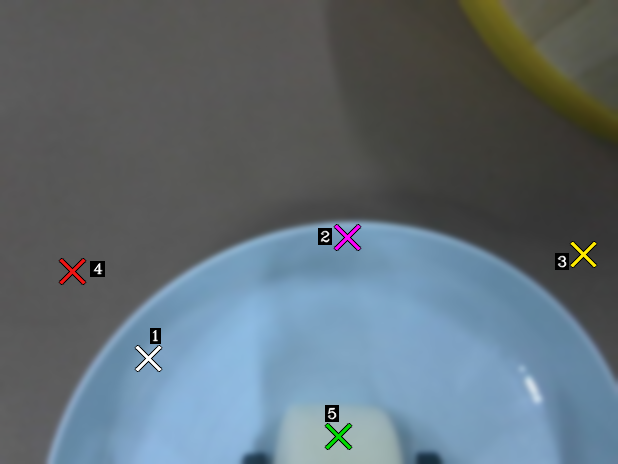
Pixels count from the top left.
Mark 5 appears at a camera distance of 0.13 m.
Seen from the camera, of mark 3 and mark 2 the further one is mark 3.
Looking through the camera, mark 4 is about 0.15 m away.
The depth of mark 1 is 0.14 m.
